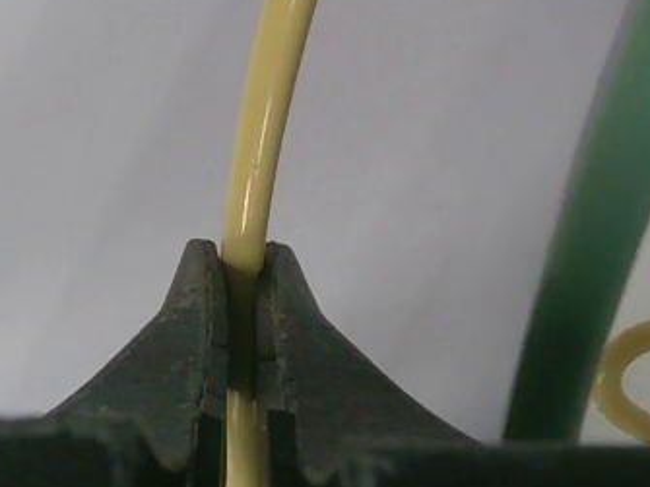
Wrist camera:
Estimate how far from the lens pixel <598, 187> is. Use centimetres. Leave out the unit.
8.8

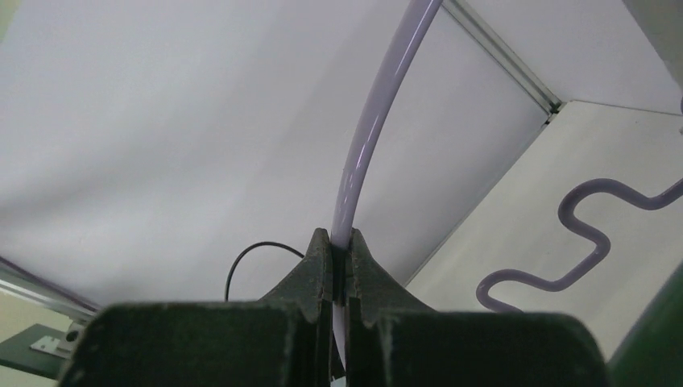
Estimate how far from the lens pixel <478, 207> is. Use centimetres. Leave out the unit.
78.6

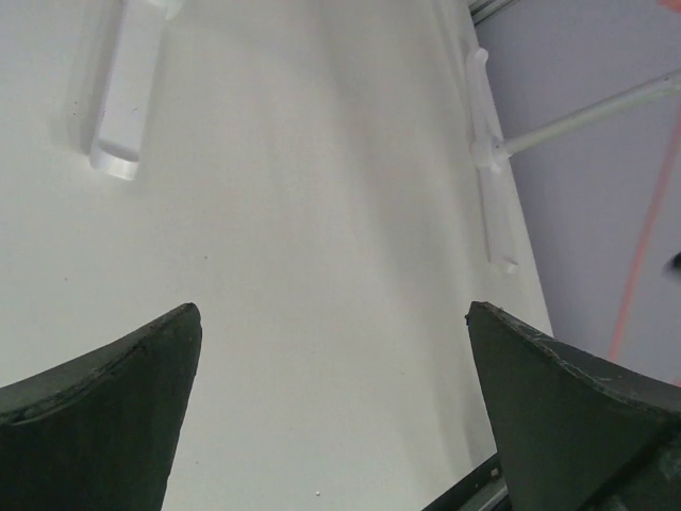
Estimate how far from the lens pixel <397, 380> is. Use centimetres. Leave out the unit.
48.5

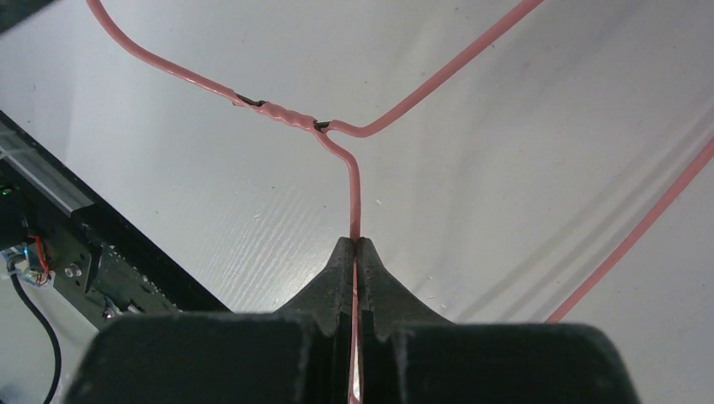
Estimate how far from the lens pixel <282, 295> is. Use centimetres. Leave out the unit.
26.3

